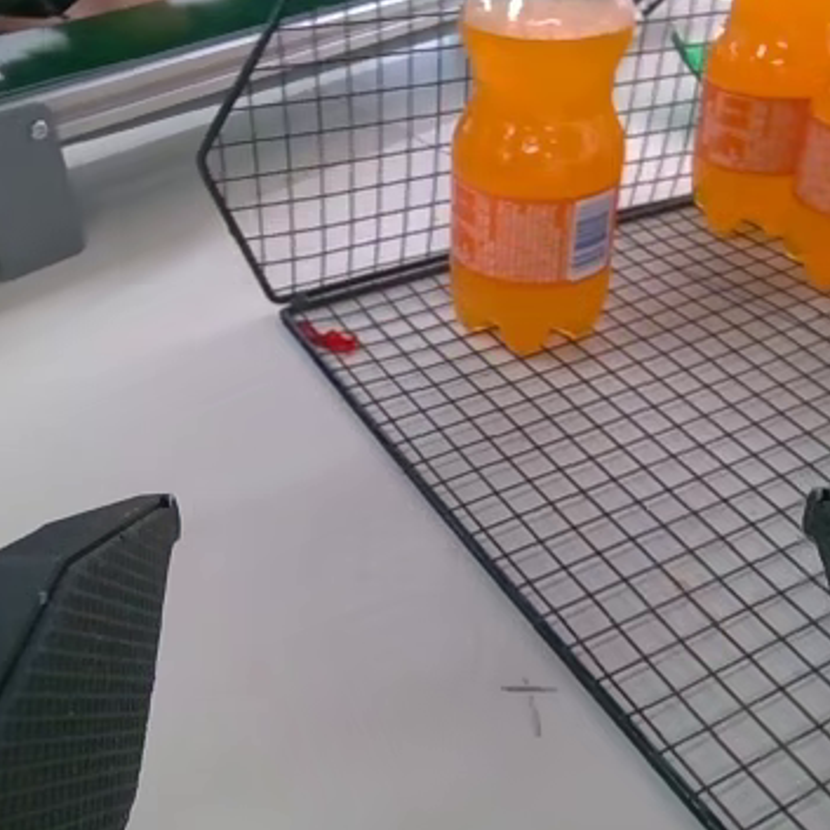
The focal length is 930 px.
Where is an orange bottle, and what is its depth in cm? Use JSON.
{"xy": [549, 15], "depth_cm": 29.3}
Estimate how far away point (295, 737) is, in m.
0.23
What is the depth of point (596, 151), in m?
0.32
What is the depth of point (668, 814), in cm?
21.0
